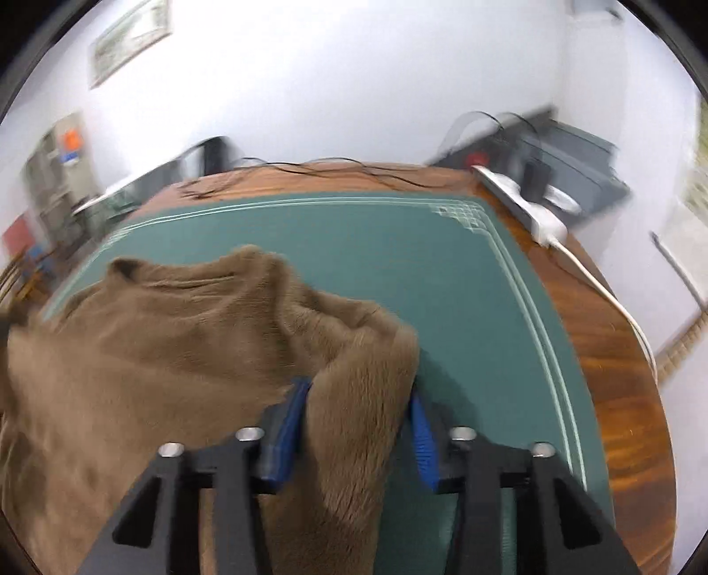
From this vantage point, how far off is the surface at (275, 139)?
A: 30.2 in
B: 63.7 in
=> B
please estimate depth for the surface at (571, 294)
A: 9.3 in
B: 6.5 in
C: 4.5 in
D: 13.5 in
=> A
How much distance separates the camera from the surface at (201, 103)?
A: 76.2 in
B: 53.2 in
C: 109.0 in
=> B
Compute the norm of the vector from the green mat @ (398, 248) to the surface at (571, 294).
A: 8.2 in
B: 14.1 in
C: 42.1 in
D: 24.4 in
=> A
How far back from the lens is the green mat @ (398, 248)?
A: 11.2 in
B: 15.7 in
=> A
